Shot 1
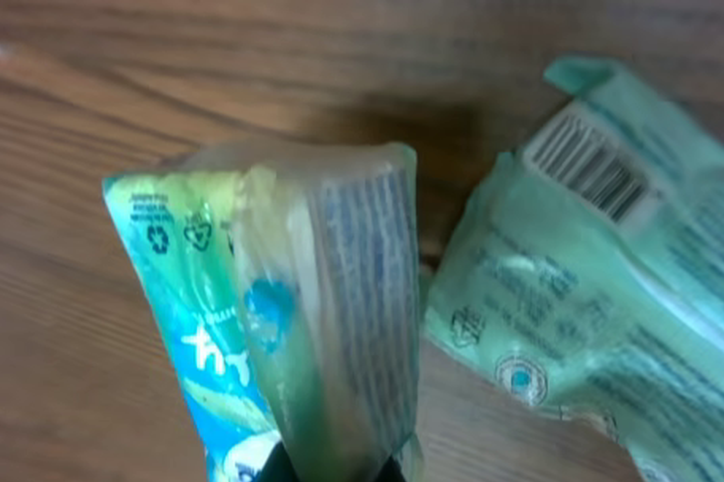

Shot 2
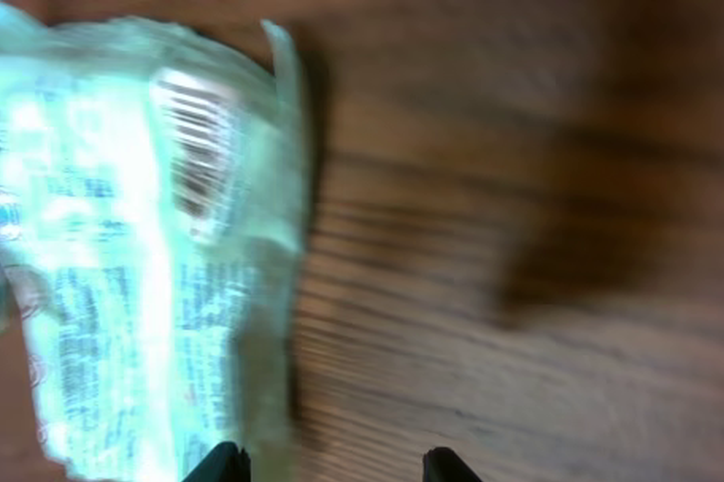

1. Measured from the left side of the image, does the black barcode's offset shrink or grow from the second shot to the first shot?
grow
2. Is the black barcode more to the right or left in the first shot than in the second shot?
right
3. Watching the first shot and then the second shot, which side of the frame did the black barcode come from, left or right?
right
